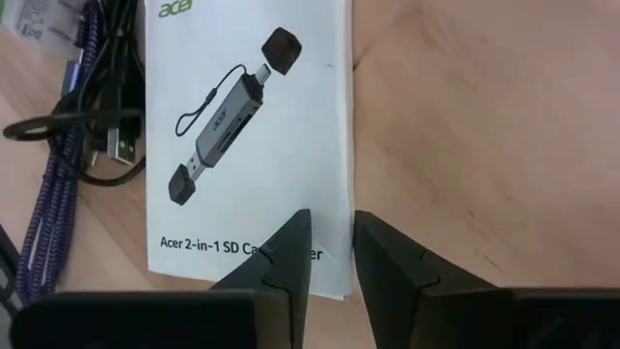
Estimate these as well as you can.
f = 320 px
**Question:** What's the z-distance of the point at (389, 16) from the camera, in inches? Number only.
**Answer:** 4.4

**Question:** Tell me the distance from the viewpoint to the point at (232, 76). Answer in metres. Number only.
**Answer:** 0.127

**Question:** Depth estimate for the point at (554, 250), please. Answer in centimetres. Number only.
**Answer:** 9.9

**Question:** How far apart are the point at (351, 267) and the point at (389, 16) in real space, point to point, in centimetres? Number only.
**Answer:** 9.0

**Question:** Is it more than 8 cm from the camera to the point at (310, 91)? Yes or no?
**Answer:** yes

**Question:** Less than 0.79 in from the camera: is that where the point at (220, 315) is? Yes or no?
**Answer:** no

